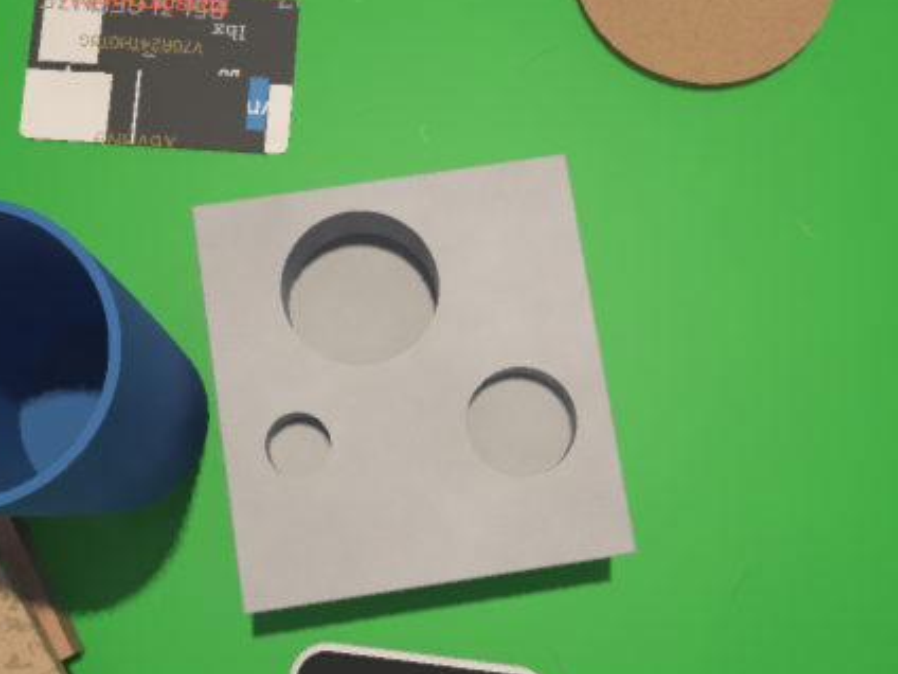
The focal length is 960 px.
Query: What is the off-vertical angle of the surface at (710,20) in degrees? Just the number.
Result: 90
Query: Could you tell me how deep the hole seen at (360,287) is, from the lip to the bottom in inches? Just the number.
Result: 0.8
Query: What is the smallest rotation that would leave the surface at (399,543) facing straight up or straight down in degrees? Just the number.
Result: 0
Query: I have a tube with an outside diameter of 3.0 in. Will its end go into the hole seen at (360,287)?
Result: nope
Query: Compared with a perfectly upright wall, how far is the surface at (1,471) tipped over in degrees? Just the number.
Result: 2
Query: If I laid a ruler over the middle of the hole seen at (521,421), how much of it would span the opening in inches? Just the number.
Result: 1.2
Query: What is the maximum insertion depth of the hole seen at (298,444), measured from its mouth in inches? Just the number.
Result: 0.4
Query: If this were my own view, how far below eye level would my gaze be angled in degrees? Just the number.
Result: 77
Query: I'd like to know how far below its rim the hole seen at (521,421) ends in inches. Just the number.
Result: 0.3
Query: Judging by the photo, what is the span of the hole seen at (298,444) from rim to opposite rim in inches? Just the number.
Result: 0.7
